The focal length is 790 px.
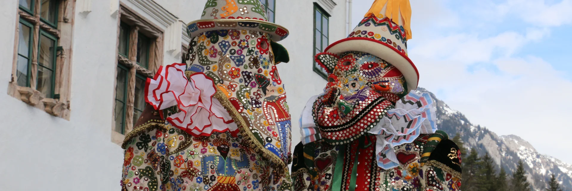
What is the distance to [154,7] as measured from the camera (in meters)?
9.20

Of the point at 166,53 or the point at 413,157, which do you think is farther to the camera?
the point at 166,53

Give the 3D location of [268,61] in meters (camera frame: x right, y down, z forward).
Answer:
(-0.12, -0.23, 5.40)

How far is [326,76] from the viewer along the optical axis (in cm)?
1402

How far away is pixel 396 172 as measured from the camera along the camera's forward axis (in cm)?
555

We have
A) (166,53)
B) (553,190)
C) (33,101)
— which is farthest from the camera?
(553,190)

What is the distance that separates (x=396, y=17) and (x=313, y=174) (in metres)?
1.38

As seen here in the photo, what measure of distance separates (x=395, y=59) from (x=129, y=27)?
430 cm

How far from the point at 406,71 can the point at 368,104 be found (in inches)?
22.1

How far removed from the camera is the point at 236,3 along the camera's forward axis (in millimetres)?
5375

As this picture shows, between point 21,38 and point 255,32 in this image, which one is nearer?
point 255,32

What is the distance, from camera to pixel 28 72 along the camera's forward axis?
7340 mm

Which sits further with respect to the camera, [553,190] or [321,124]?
[553,190]

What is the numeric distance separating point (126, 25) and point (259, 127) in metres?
4.44

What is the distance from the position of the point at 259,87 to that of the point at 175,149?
2.35ft

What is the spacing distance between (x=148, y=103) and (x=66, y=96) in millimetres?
2974

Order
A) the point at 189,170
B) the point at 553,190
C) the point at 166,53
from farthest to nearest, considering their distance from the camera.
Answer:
the point at 553,190
the point at 166,53
the point at 189,170

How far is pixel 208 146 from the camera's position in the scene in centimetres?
505

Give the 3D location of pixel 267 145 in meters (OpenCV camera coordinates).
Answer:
(-0.12, 0.32, 5.09)

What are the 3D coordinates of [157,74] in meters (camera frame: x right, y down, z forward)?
(-0.83, -0.14, 5.06)

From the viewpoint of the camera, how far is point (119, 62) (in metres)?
8.84

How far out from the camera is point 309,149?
5828 millimetres

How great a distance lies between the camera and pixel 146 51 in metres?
9.49
